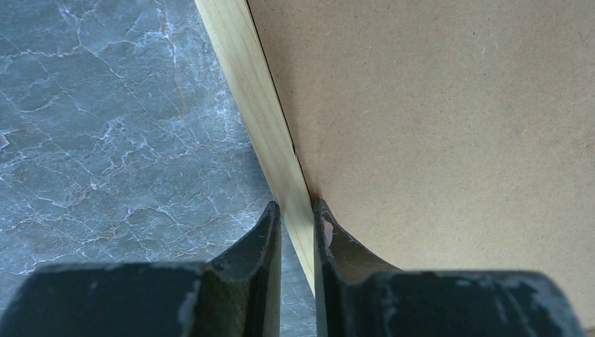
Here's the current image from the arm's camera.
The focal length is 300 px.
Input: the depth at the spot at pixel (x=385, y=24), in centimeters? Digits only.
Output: 11.3
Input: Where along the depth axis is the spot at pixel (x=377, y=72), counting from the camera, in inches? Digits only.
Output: 4.8
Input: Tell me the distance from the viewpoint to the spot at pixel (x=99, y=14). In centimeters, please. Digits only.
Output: 10.8
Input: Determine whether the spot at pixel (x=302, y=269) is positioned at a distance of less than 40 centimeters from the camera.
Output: Yes
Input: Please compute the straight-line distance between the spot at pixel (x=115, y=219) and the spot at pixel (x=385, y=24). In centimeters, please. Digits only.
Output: 15.7
